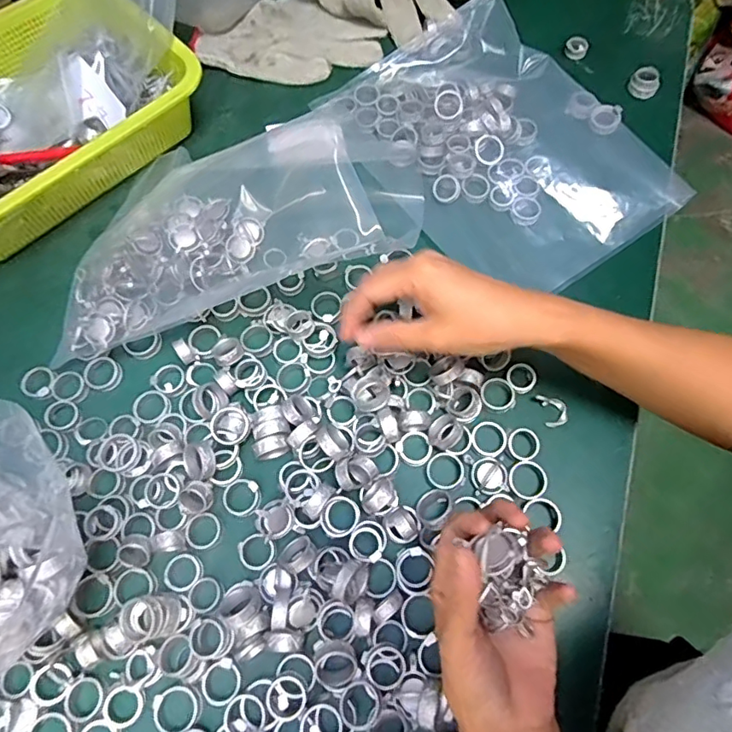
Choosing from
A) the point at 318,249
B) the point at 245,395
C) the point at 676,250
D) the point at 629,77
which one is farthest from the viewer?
the point at 676,250

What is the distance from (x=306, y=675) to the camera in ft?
1.147

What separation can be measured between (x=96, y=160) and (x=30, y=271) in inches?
4.40

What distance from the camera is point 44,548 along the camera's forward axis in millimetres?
297

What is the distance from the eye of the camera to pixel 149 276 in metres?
0.457

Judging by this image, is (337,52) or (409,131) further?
(337,52)

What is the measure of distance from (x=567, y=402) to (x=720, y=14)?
1.524m

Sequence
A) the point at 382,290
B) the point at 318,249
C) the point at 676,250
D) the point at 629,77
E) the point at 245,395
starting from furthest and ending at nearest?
the point at 676,250 → the point at 629,77 → the point at 318,249 → the point at 245,395 → the point at 382,290

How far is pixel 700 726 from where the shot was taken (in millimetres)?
224

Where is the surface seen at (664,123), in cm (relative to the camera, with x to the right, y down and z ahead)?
(29.4, -23.8, 51.2)

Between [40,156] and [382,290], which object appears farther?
[40,156]

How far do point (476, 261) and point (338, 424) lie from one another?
176 mm

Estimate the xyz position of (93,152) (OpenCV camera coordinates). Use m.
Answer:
(-0.232, -0.183, 0.465)

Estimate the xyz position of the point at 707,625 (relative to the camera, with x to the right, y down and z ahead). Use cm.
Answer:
(67.0, 50.8, 104.7)

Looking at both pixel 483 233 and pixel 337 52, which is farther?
pixel 337 52

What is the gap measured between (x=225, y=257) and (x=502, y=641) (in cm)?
35.1

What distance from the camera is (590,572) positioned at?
1.232 feet

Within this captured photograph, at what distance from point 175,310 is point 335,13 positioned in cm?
37.9

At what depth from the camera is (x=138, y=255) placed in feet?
1.521

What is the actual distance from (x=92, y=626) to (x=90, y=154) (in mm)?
369

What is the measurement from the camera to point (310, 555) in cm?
36.8

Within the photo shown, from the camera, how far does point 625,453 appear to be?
40.5 centimetres

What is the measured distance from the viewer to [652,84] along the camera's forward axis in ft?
1.710
